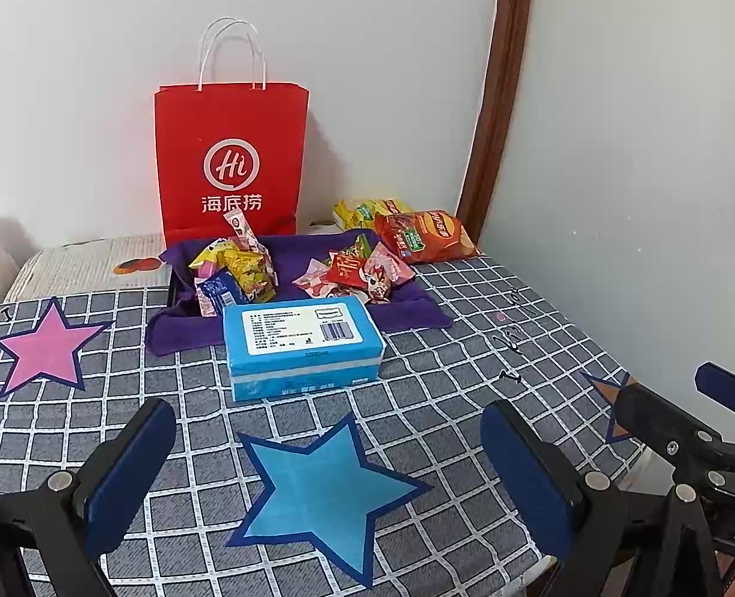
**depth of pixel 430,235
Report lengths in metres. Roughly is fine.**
0.65 meters

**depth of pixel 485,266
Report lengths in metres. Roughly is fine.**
0.69 meters

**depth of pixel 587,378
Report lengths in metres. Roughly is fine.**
0.45 meters

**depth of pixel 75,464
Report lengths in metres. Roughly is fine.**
0.23 meters

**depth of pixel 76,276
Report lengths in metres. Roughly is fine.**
0.46 meters

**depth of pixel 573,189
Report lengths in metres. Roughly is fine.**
0.65 meters

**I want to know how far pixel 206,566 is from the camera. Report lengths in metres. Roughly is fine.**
0.20 meters

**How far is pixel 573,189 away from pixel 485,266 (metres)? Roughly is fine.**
0.25 meters

